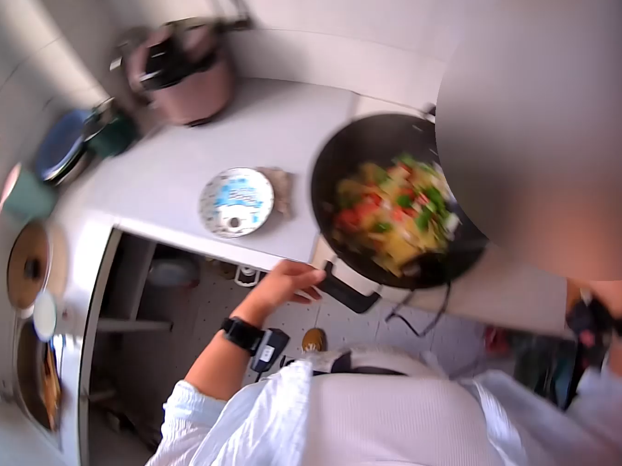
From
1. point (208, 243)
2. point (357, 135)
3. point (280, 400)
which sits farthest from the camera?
point (208, 243)

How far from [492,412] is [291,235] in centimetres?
53.6

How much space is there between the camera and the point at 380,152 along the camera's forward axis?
599 millimetres

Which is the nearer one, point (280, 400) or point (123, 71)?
point (280, 400)

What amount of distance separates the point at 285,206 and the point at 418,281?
348mm

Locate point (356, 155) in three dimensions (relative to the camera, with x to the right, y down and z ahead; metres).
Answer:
(0.099, -0.174, 0.609)

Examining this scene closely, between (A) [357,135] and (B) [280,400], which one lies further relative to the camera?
(A) [357,135]

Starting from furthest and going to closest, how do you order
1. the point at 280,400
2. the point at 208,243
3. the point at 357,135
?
1. the point at 208,243
2. the point at 357,135
3. the point at 280,400

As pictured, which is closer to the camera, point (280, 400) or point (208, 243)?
point (280, 400)

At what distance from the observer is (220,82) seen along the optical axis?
2.210ft

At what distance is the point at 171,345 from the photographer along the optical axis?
4.149 ft

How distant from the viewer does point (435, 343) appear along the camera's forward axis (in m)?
1.180

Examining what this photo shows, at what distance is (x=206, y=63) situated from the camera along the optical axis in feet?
1.949

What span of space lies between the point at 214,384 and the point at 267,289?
0.511ft

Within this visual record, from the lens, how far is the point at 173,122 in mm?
737

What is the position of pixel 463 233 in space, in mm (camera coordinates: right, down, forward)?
(315, -3, 530)

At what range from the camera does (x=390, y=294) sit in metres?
1.199

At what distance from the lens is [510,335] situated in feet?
3.502

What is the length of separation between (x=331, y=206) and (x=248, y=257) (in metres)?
0.259

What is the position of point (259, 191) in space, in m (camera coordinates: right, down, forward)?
(-0.124, -0.102, 0.676)

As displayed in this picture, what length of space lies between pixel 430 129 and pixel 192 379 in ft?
2.111

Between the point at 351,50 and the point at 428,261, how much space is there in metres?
0.577

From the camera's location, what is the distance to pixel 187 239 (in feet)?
2.300
